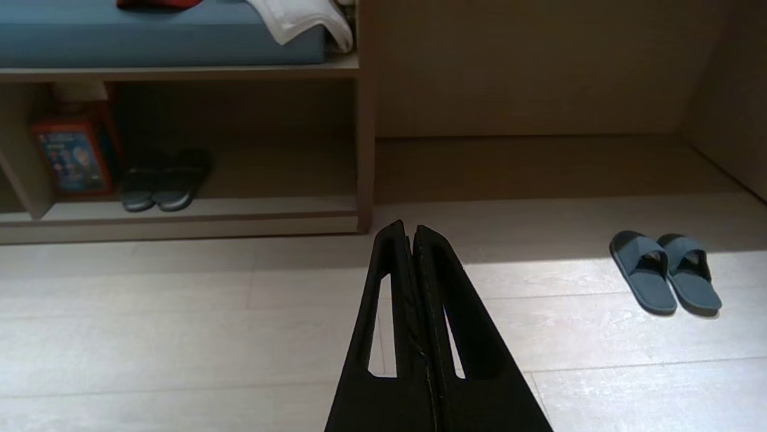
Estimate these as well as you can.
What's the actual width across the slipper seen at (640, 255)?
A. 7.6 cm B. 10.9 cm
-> B. 10.9 cm
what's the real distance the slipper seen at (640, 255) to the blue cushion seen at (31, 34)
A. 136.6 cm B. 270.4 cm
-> A. 136.6 cm
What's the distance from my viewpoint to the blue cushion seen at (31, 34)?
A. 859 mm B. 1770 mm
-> A. 859 mm
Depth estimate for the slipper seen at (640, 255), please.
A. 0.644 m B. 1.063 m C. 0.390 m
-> B. 1.063 m
